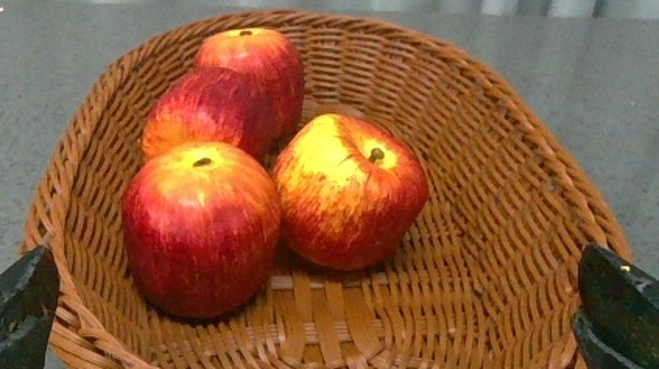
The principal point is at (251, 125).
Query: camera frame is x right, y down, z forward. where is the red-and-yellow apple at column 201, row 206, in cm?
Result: -1.9, 3.1, 23.7
